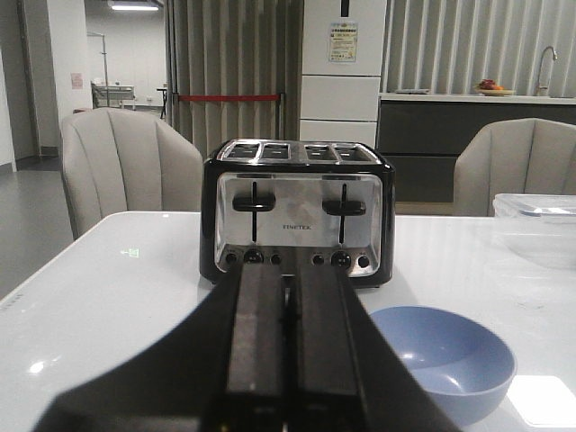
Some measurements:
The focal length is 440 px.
Query: Distance from camera: which is greater, the spot at pixel (279, 356) or the spot at pixel (546, 126)?
Result: the spot at pixel (546, 126)
Query: Distance from camera: which is greater, the spot at pixel (242, 156) or the spot at pixel (188, 253)?
Result: the spot at pixel (188, 253)
Query: Distance from camera: which is greater, the spot at pixel (375, 166) or the spot at pixel (59, 348)?
Result: the spot at pixel (375, 166)
Query: I'd like the distance from the camera to the spot at pixel (338, 418). Give it in centimetres.
Result: 6.9 cm
Query: Estimate the true distance between the spot at pixel (242, 156) and the spot at pixel (188, 253). Give it in centimetres.
Result: 20.4 cm
Query: For the log: distance between the spot at pixel (279, 356) and the spot at pixel (338, 418)? Give it in centimetres.
Result: 1.6 cm
Query: Report the point-to-point distance between the spot at pixel (375, 166) and the spot at pixel (546, 126). Give it in centimetres.
Result: 137.3 cm
